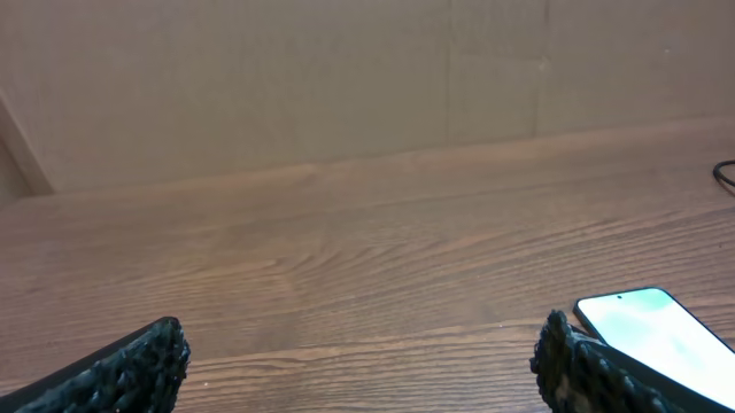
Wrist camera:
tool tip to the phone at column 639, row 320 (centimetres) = 27.8
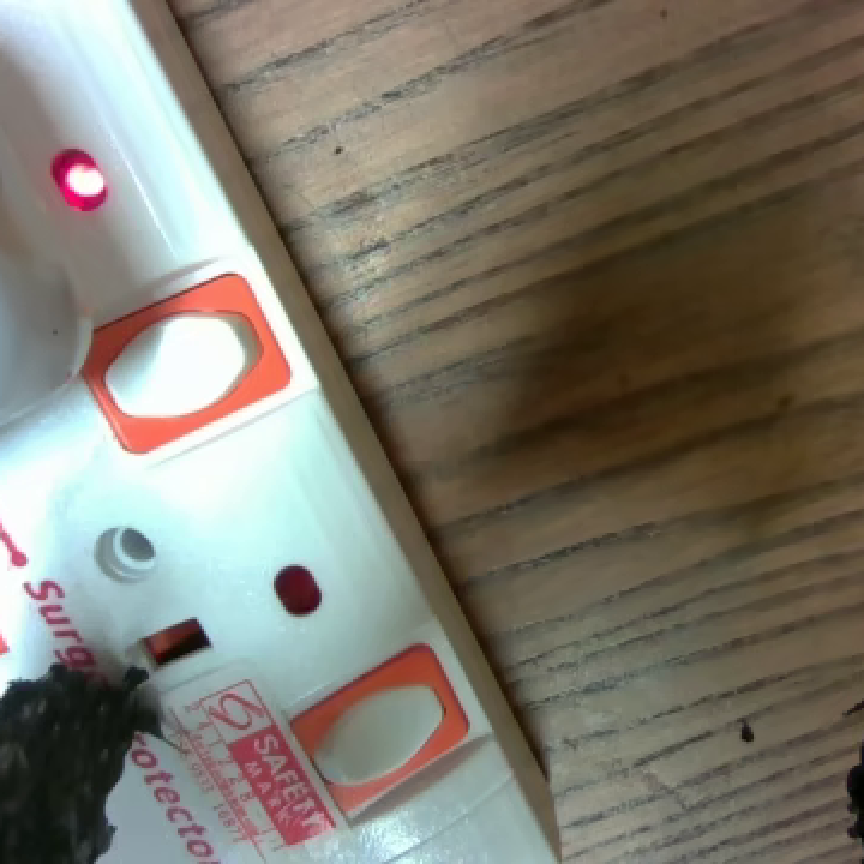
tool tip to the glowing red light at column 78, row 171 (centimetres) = 8.0
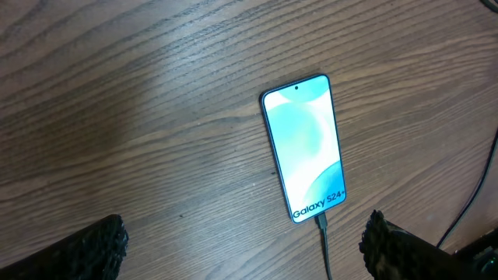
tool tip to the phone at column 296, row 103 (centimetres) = 17.6
